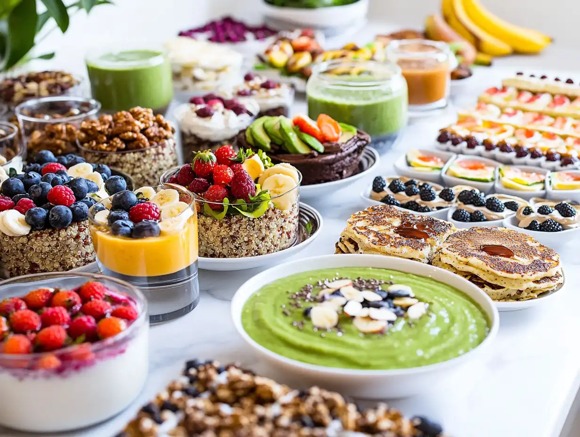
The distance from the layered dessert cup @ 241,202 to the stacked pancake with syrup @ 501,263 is 19.9 centimeters.
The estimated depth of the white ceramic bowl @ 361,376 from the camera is 63.3 centimeters.
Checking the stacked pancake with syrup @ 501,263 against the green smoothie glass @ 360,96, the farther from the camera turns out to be the green smoothie glass.
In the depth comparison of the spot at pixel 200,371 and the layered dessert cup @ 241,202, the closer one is the spot at pixel 200,371.
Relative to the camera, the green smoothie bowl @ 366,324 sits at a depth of 67.3 centimeters.
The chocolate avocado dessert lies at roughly 91.3 centimeters from the camera.
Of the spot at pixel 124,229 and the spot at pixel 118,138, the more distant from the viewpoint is the spot at pixel 118,138.
